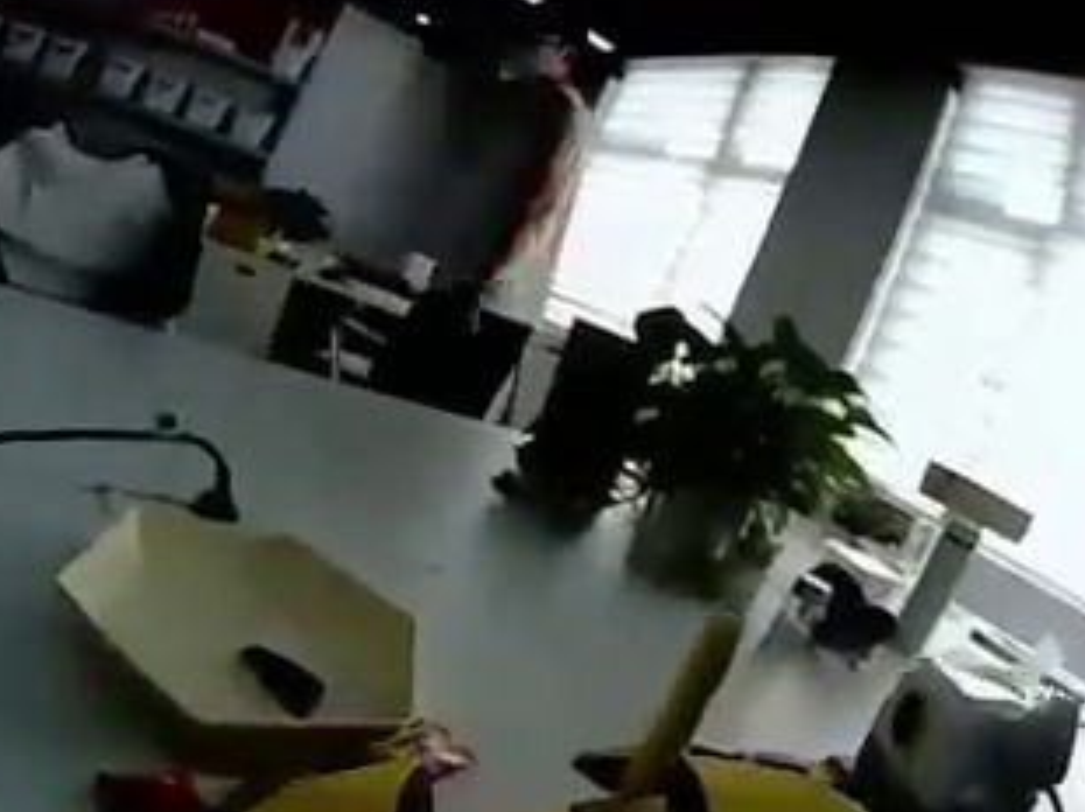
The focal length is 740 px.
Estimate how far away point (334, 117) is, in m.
4.526
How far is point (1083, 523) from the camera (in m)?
1.846
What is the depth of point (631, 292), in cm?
359.8
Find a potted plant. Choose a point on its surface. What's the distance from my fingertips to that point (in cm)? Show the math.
Where the fingertips would meet: pixel (543, 721), depth ~ 12.4 cm
Potted plant: pixel (740, 446), depth ~ 90.3 cm
Ahead = object depth - fingertip depth = 90.3 - 12.4 = 77.9 cm
Right of the fingertips ~ 23.1 cm
Down from the fingertips ~ -4.0 cm
Total distance = sqrt(ahead**2 + right**2 + down**2) = sqrt(77.9**2 + 23.1**2 + (-4.0)**2) = 81.4 cm
